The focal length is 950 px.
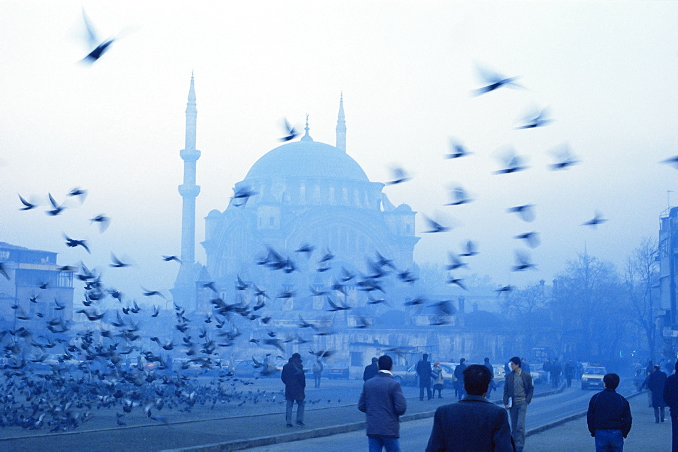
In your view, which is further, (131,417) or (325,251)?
(325,251)

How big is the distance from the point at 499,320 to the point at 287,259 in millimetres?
55425

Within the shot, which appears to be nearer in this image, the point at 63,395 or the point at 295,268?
the point at 295,268

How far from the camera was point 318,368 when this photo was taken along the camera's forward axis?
31609mm

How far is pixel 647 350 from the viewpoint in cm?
6875

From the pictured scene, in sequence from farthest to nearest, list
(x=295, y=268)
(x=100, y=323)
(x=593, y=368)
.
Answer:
(x=100, y=323) > (x=593, y=368) > (x=295, y=268)

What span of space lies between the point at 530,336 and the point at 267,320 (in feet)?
147

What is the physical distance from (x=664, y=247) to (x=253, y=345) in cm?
2549

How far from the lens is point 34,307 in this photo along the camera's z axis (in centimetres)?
6994

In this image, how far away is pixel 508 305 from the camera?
3145 inches

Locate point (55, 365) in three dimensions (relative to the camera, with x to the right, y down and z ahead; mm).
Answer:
(-6601, 3249, 22156)

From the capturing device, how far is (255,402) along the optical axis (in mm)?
21391

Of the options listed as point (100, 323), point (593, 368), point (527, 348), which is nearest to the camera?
point (593, 368)

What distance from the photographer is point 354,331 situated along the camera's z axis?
2304 inches

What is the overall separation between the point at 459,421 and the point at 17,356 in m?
36.6

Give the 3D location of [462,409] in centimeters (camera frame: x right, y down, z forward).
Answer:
(61, 91, 471)

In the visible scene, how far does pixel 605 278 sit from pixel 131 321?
5616 centimetres

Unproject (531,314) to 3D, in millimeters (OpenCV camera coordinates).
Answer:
(14721, 6727, 72688)

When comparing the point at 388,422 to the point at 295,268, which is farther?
the point at 295,268

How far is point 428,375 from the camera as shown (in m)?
23.5

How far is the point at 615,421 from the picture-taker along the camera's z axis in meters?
7.86

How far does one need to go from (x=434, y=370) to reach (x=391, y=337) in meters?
33.9

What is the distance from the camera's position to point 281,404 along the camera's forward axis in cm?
2127
